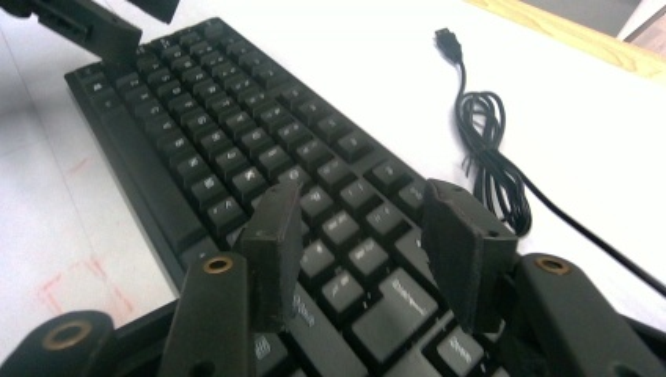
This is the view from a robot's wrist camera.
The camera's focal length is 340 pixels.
> How far does the keyboard at pixel (x=236, y=142) lie from the point of view of this shot? Report lengths in centimeters.
20.0 cm
> quick q: point (x=526, y=215) under 8 cm from the cam?
Nope
> How much distance separates the camera from point (x=468, y=161)? Report lengths in centimeters.
21.1 cm
